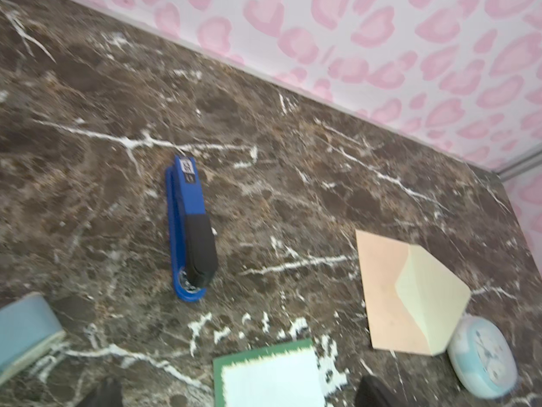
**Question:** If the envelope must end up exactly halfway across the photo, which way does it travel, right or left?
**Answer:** left

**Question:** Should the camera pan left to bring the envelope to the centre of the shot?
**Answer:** no

